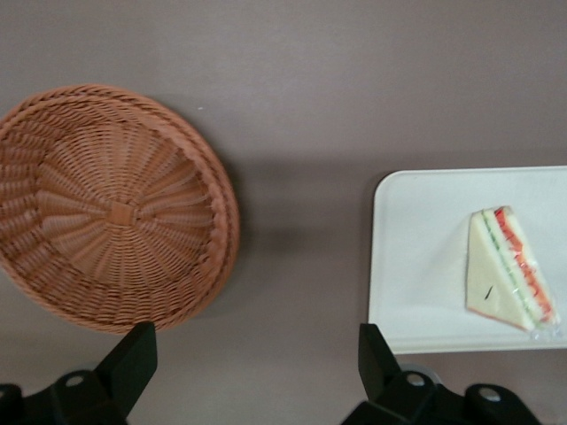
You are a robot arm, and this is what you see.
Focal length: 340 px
Question: Which object lies further away from the lens, pixel (120, 131) or pixel (356, 319)? Return JSON.
Answer: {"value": "pixel (356, 319)"}

Question: Which object lies further away from the lens, pixel (392, 126) or pixel (221, 384)? Return JSON.
Answer: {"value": "pixel (221, 384)"}

Question: Give the depth of pixel (406, 258) relative to the camera. Use inches. Roughly is fine. Return JSON.
Answer: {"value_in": 18}

Question: please estimate depth for pixel (444, 357)
Use inches. Roughly is fine. Return JSON.
Answer: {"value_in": 20}

Question: Not the pixel distance, the real one: how far is pixel (205, 335) from pixel (406, 258)? Use inches. Roughly is fine. Return JSON.
Answer: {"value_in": 12}

Question: For the log: distance between pixel (392, 126) and pixel (120, 131)? Use inches. Roughly is fine. Return JSON.
Answer: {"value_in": 12}

Question: Pixel (205, 335) is how far from the camera? Use inches. Roughly is fine. Return JSON.
Answer: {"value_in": 19}

